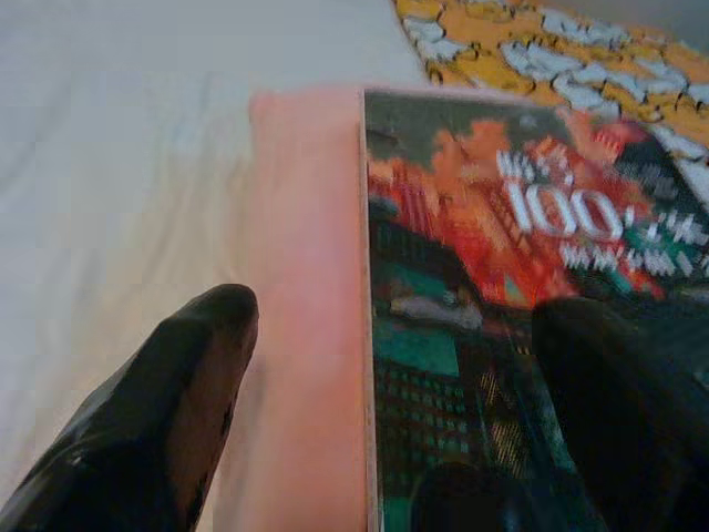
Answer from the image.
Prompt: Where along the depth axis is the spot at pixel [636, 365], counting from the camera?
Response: In this image, the depth of the spot at pixel [636, 365] is roughly 6.9cm.

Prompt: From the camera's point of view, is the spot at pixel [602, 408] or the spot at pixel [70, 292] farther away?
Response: From the camera's viewpoint, the farther of the spot at pixel [70, 292] and the spot at pixel [602, 408] is the spot at pixel [70, 292].

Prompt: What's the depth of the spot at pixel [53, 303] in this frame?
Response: From the viewpoint of this photo, the spot at pixel [53, 303] is 26.2cm away.

